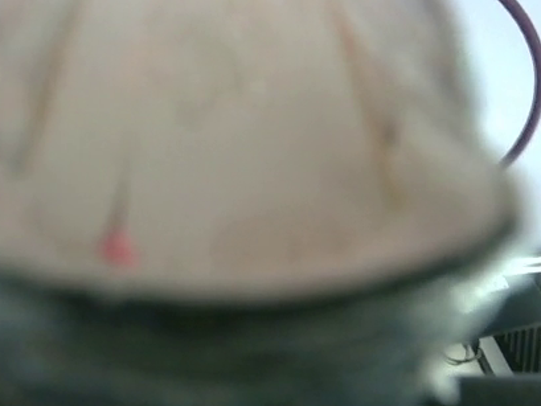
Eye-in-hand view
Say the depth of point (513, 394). 3.4 centimeters
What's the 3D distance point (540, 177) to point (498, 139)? 10.4 centimeters
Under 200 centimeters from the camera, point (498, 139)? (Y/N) Y
